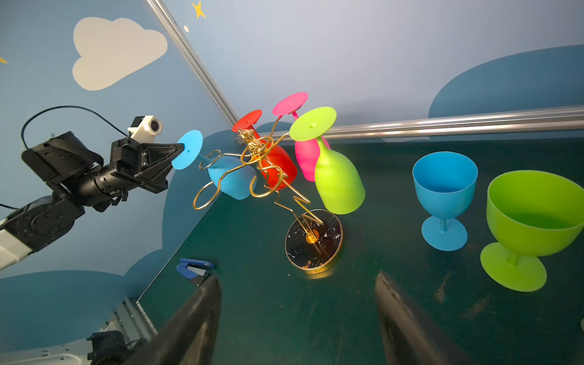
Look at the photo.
If one person said the blue cup @ [445, 172] is left of the green cup @ [534, 200] and another said the green cup @ [534, 200] is left of the blue cup @ [445, 172], which claim would be right, the first claim or the second claim?
the first claim
Which side should I shove the green cup @ [534, 200] from, right or left, so it slides out of the frame across the more distant side edge?
right
